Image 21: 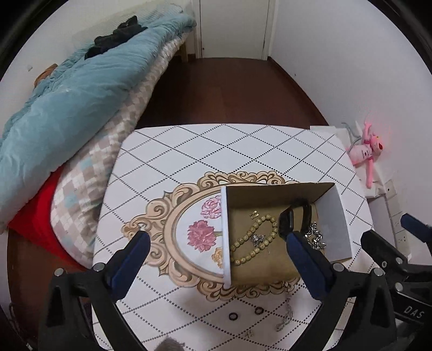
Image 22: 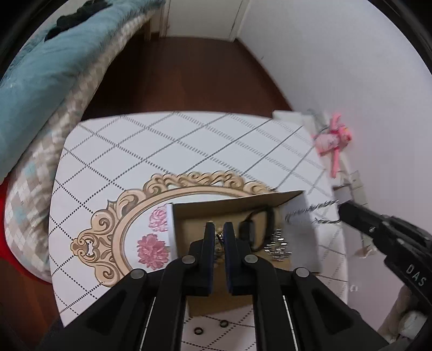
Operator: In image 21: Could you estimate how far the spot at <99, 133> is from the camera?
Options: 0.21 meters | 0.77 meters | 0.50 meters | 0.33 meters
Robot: 0.33 meters
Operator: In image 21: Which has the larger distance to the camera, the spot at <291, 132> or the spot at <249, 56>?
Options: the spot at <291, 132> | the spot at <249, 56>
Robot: the spot at <249, 56>
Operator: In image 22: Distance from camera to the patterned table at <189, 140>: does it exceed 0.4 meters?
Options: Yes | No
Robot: No
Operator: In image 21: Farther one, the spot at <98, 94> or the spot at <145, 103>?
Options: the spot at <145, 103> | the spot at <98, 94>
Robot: the spot at <145, 103>
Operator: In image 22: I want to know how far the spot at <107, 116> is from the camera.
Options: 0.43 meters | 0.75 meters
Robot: 0.75 meters
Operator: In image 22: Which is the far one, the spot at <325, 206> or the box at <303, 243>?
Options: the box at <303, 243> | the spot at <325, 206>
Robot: the spot at <325, 206>
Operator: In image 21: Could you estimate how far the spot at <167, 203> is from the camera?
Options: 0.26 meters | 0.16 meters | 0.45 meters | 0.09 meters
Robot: 0.26 meters
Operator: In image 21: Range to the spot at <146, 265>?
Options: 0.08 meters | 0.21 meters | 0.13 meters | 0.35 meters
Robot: 0.21 meters
